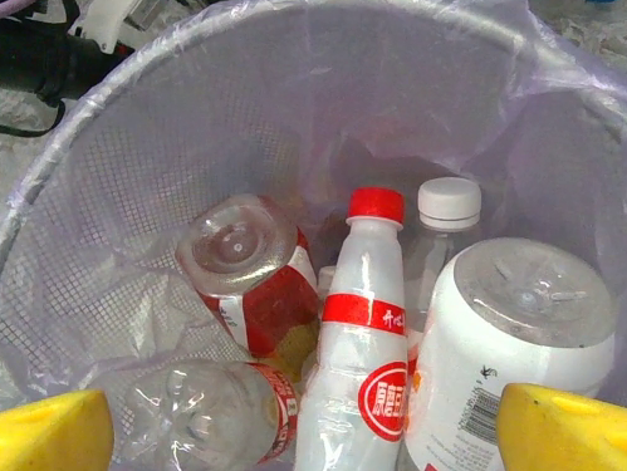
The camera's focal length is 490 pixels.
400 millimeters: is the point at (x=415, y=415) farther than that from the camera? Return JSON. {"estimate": false}
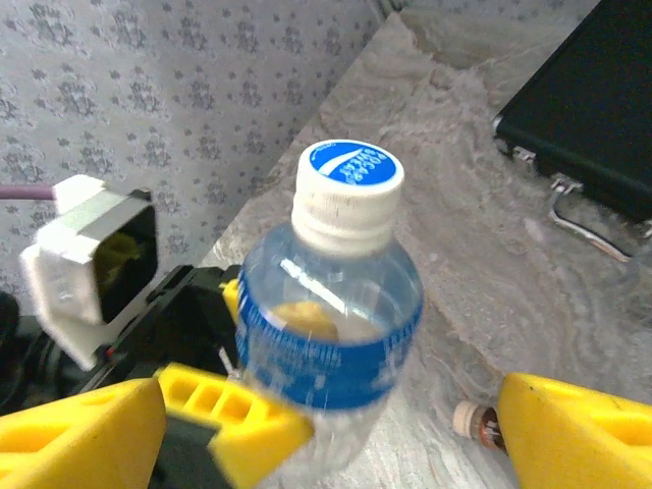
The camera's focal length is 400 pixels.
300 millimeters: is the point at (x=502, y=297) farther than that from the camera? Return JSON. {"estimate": true}
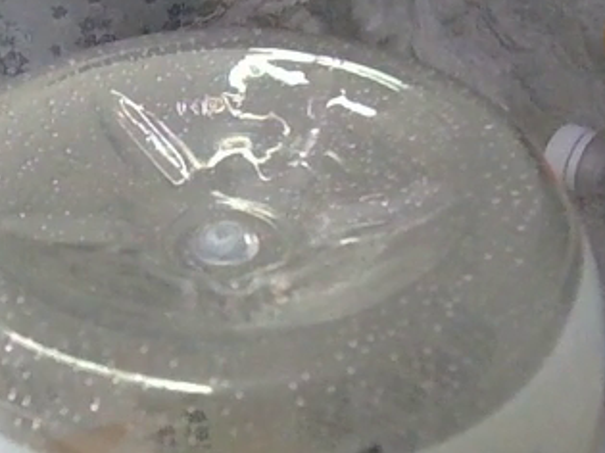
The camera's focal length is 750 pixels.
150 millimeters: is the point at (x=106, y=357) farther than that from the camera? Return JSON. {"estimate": false}
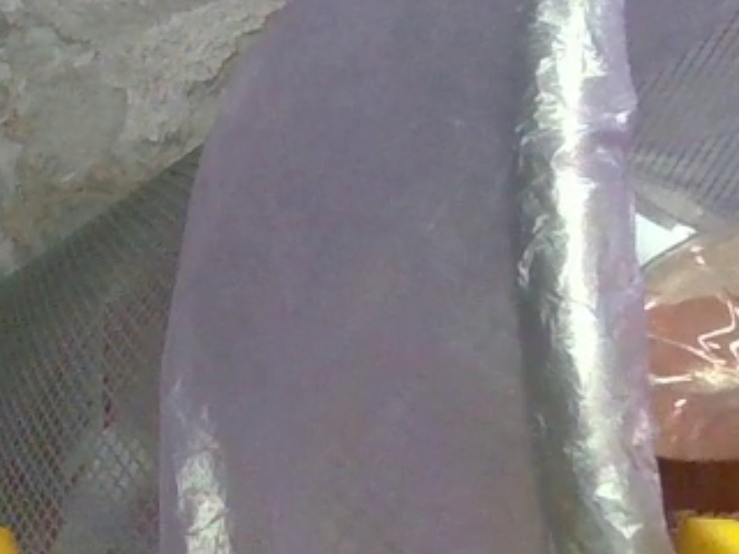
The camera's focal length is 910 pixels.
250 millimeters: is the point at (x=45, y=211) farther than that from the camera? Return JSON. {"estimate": true}
